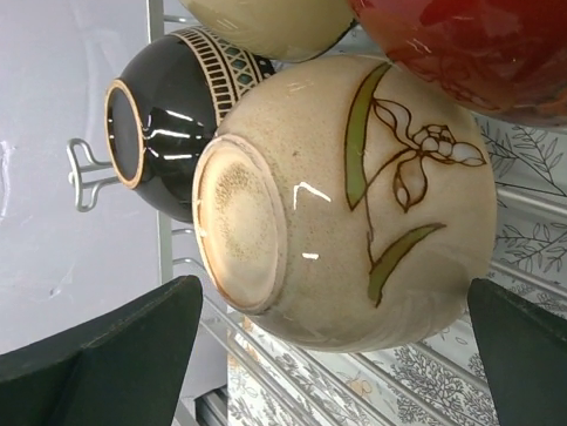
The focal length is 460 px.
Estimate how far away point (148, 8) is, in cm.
26.6
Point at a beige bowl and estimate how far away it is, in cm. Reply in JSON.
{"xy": [343, 196], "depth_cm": 12.5}
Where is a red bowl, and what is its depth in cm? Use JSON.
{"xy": [539, 35], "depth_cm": 8.1}
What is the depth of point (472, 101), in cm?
11.3
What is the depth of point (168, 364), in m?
0.122
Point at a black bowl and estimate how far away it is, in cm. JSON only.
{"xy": [175, 93], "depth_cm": 20.6}
